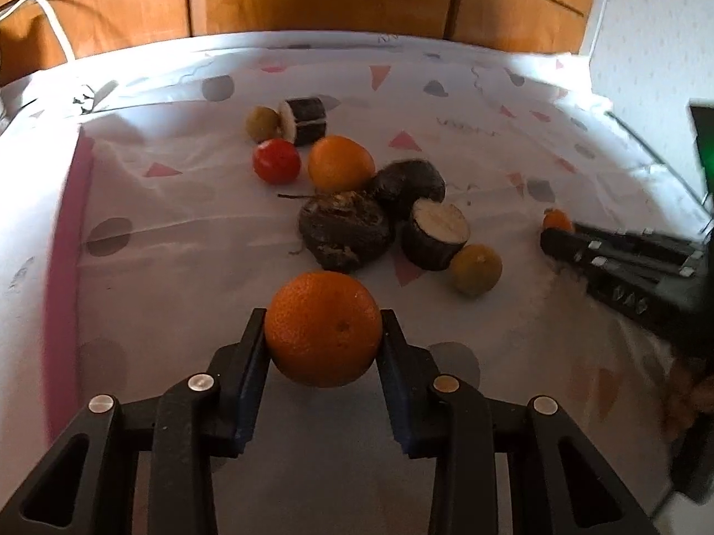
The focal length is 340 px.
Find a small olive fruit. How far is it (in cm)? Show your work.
Position in the image: (262, 121)
Endpoints: (245, 128), (280, 118)
Size in pixels = √((280 - 245)² + (128 - 118)²) = 36 px
Physical size ≈ 2.7 cm
Distance = focal length × physical size / size in pixels = 340 × 2.7 / 36 = 25.5 cm
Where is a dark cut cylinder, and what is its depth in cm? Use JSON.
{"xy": [305, 111], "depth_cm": 22.9}
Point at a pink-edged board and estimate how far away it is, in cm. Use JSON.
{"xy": [73, 229], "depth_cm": 15.2}
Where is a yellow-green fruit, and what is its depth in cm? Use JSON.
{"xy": [476, 270], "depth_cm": 14.7}
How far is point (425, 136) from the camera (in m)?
0.274
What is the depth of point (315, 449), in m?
0.102
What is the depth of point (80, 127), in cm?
19.4
